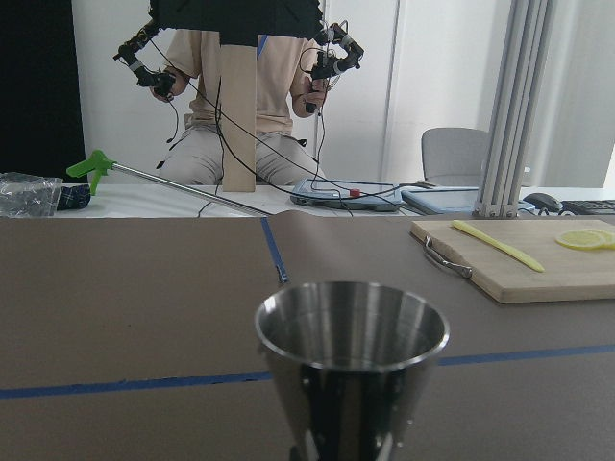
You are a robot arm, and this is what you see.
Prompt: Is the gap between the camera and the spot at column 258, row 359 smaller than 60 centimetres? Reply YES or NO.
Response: YES

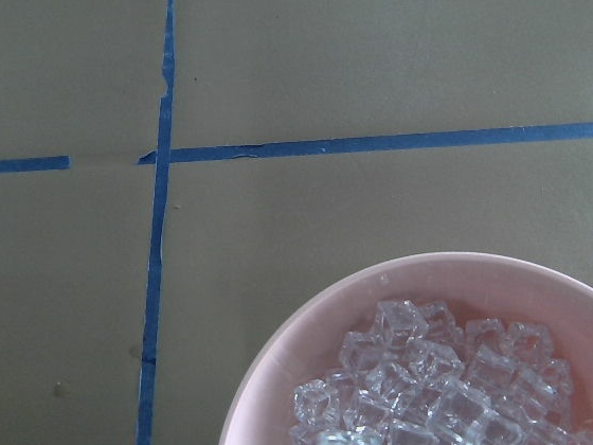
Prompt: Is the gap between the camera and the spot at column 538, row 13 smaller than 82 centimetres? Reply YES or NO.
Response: YES

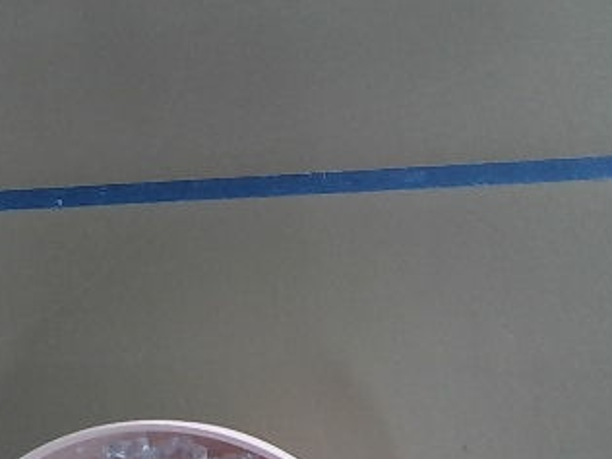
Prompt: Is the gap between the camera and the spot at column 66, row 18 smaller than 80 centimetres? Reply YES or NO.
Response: YES

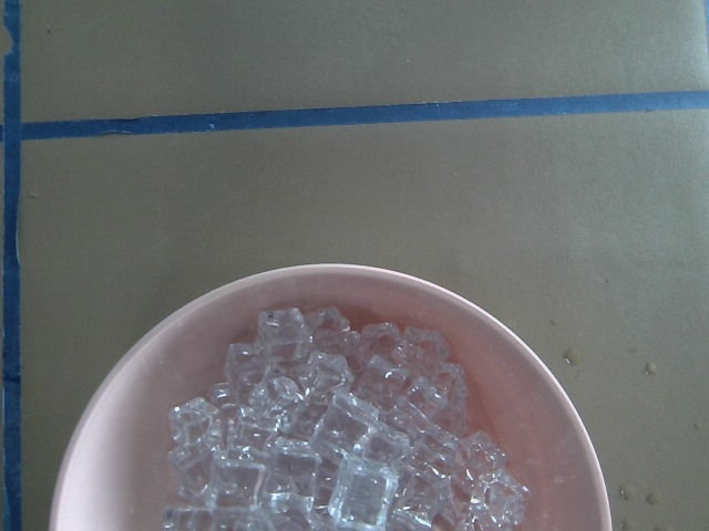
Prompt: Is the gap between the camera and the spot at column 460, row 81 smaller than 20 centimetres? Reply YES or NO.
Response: NO

